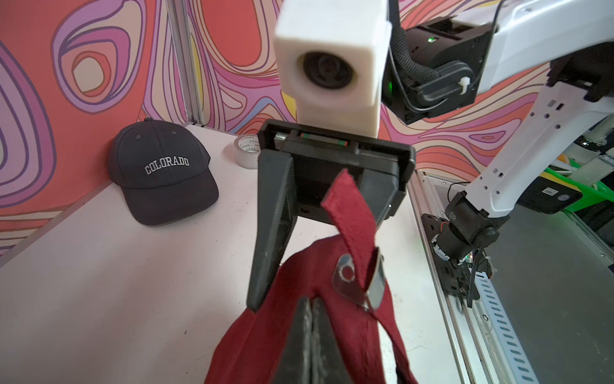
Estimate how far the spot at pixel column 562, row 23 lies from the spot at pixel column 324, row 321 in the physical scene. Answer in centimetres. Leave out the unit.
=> 32.7
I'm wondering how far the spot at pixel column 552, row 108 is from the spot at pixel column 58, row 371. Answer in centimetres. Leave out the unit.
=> 69.6
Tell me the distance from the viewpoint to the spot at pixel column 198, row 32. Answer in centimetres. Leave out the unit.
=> 60.1
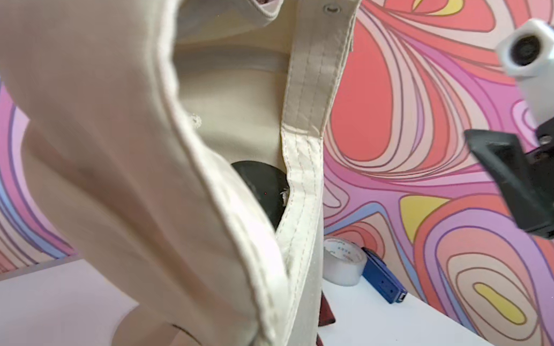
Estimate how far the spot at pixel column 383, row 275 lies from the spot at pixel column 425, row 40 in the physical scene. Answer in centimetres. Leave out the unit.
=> 44.9
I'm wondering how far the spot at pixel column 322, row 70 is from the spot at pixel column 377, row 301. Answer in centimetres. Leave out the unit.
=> 55.8
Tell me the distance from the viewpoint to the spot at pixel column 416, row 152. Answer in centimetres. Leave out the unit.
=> 78.4
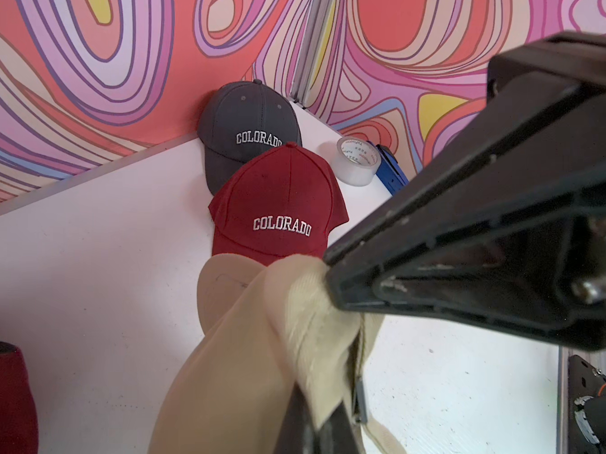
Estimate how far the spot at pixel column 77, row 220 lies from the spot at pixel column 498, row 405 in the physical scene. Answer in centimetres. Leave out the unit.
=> 60.4
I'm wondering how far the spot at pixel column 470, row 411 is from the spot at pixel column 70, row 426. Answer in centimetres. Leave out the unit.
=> 43.8
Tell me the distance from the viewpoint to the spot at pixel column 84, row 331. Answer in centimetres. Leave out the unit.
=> 33.0
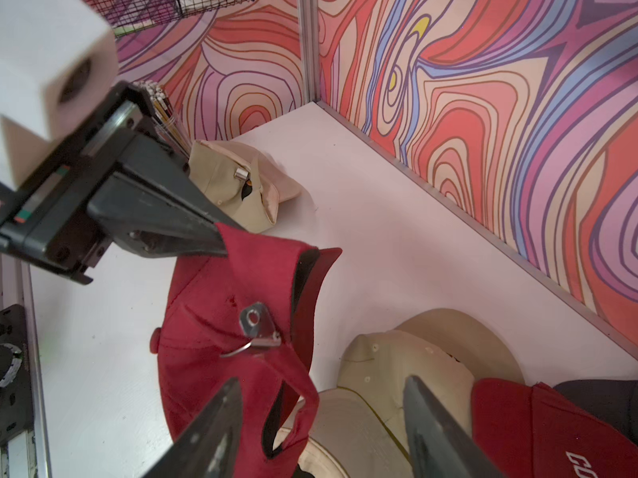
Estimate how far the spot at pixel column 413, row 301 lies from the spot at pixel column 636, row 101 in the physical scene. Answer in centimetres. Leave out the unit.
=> 34.9
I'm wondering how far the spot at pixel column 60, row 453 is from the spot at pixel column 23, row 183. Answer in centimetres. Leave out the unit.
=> 40.7
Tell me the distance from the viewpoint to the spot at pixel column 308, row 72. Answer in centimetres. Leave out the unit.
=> 72.6
